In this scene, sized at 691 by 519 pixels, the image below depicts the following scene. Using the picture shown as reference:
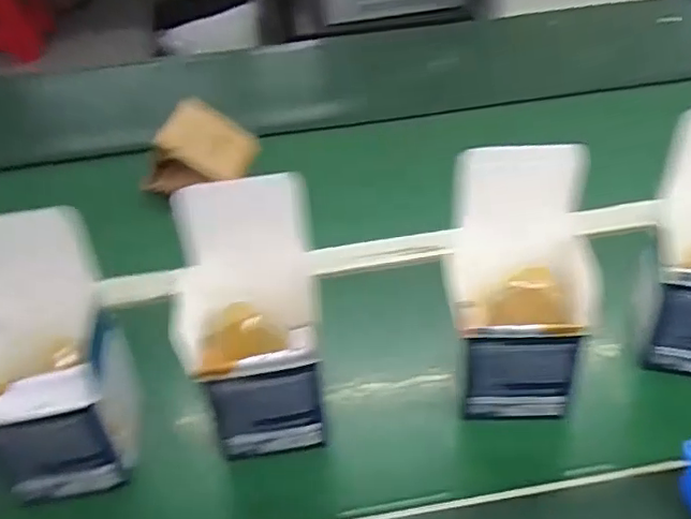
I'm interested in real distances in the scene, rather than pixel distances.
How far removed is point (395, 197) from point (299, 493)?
1.851ft

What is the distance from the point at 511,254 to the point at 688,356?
6.70 inches

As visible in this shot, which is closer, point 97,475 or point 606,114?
point 97,475

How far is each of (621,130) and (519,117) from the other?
0.463 feet

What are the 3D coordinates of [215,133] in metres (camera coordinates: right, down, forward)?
(-0.152, -0.147, 0.742)

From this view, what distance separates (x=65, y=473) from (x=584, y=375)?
1.313 ft

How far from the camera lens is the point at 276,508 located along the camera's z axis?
0.459 m

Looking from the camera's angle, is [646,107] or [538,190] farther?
[646,107]

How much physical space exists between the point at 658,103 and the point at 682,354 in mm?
486

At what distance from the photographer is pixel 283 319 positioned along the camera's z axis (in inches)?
19.16

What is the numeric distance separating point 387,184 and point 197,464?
0.574m

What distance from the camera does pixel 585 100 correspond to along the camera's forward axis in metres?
0.900

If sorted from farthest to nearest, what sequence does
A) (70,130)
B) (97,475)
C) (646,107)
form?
(70,130) > (646,107) > (97,475)

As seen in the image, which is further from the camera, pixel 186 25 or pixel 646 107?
pixel 186 25

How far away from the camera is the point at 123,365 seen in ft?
1.510

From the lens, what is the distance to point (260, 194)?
432 millimetres

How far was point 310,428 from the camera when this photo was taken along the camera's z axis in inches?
17.81

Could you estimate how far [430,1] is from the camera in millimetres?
2291

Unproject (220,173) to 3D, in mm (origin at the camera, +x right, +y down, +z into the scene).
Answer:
(-145, -100, 740)

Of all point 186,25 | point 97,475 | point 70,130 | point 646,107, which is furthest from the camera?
point 186,25

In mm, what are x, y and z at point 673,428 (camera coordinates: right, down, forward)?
(255, 131, 496)

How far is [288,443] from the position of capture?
1.501ft

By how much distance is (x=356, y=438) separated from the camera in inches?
18.62
